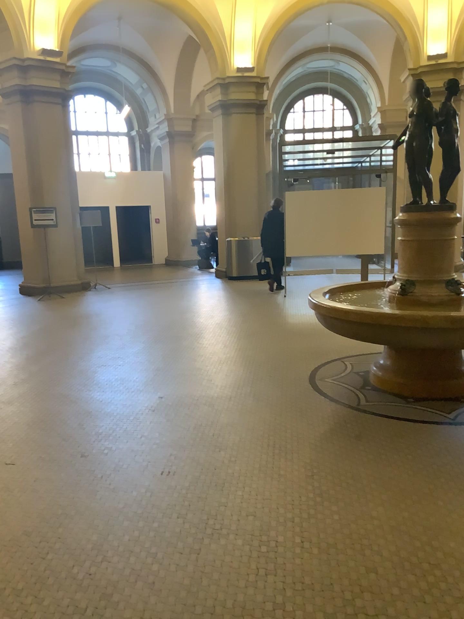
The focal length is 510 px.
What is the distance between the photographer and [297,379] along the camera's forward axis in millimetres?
4691

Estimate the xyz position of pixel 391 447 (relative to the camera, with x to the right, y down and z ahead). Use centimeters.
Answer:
(104, 94, 333)

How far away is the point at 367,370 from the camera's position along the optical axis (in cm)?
489

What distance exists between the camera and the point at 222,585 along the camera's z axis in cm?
214

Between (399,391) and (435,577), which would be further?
(399,391)

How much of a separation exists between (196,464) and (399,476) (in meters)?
1.21

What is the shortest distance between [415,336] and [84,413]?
259cm

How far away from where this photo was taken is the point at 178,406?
415cm

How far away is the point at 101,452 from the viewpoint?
3.38 metres

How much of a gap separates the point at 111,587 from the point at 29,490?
102 centimetres

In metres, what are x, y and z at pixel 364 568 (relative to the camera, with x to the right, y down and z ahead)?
(0.58, 1.14, 2.20)

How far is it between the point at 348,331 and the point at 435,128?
1936 mm

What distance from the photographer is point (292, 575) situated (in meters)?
2.18

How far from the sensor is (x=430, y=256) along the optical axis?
4.23m

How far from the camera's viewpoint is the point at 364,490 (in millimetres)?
2820

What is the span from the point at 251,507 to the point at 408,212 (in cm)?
279

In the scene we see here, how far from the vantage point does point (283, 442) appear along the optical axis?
3451mm

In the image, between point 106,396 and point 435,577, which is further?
point 106,396

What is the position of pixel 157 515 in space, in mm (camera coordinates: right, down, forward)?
(-382, 1097, 2648)

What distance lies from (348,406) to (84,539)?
2.27 m
